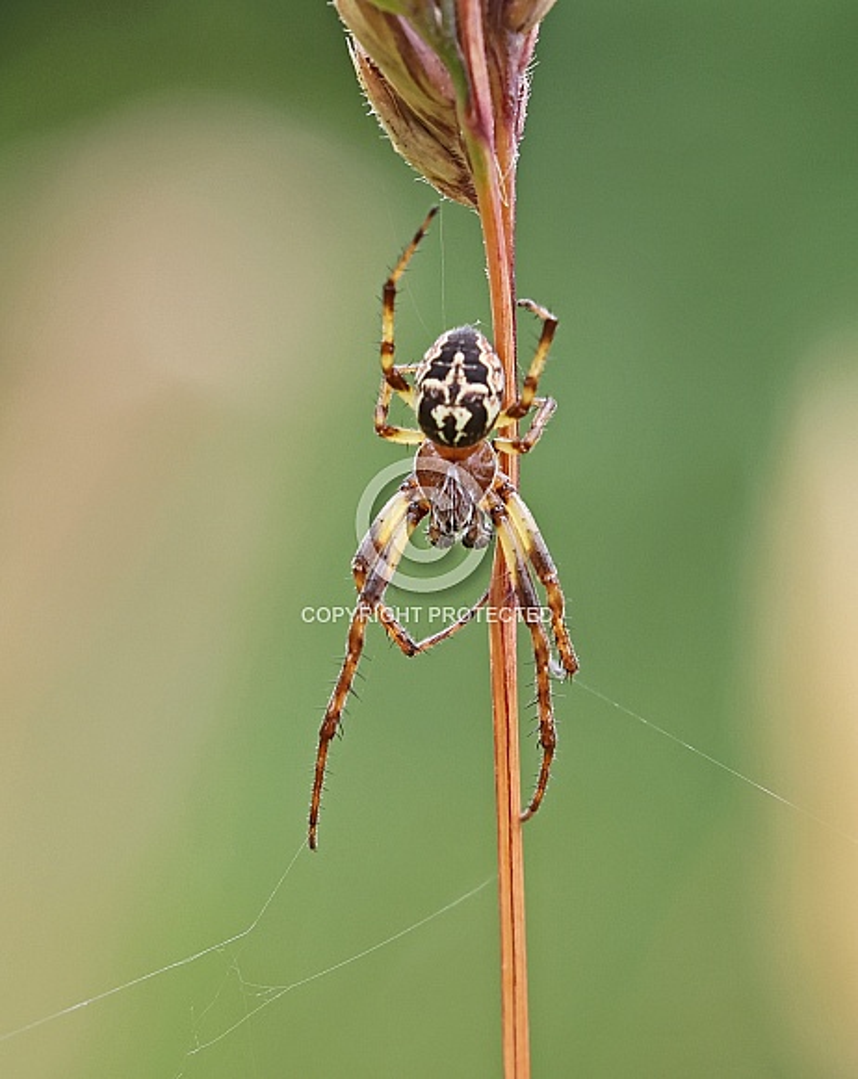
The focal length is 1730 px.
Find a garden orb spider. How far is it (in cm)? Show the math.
Pixel: (454, 502)
Opposite edges: (431, 212), (526, 814)
Span in pixels = √((526 − 431)² + (814 − 212)²) = 609 px
True span ≈ 1.9 cm
Distance from the camera = focal length × true span ÷ span in pixels = 1730 × 1.9 ÷ 609 = 5.4 cm
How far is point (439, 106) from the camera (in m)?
0.039
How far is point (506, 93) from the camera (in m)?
0.038
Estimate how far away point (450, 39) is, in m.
0.036
